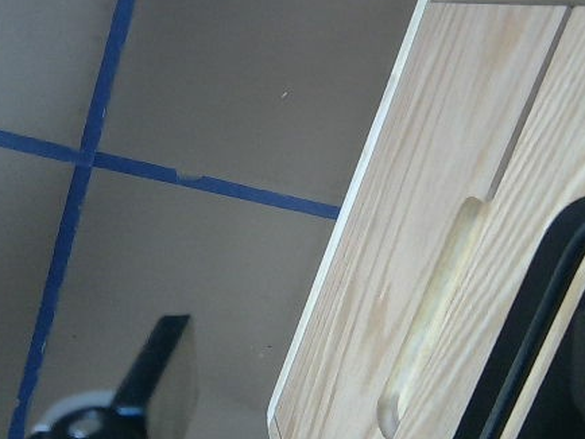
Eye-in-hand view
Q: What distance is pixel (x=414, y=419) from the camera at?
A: Measured from the camera, pixel (x=414, y=419) is 29.6 centimetres away.
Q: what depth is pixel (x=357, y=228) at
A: Pixel (x=357, y=228) is at a depth of 40.6 centimetres.
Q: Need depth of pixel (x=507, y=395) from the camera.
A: The distance between the lens and pixel (x=507, y=395) is 18.2 centimetres.
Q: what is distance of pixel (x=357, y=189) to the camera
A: The distance from the camera to pixel (x=357, y=189) is 42.0 centimetres.
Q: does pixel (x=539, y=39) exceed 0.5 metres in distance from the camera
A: No.
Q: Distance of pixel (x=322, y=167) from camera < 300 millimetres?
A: No.
